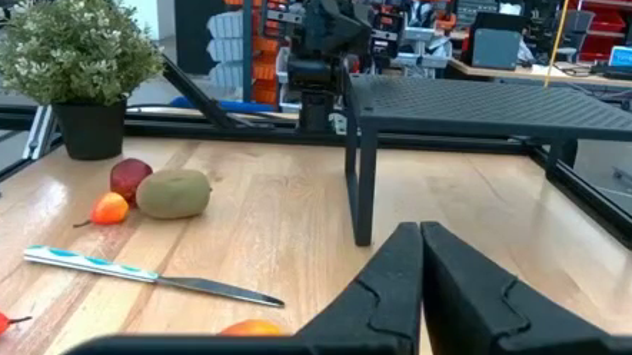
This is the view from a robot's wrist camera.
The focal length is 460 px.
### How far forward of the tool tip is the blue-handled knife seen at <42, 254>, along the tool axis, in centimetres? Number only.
24.1

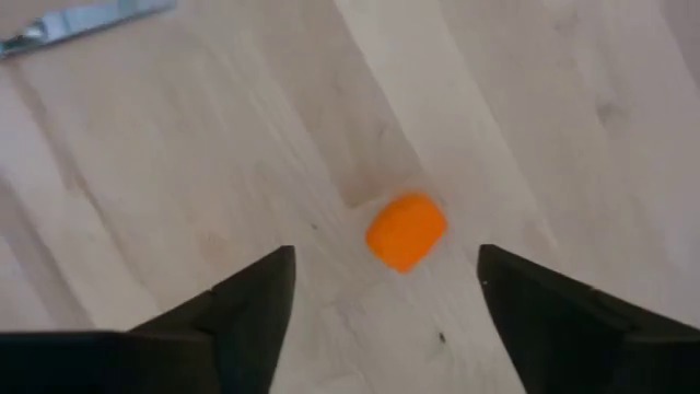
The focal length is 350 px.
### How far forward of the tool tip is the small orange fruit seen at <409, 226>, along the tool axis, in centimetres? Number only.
6.3

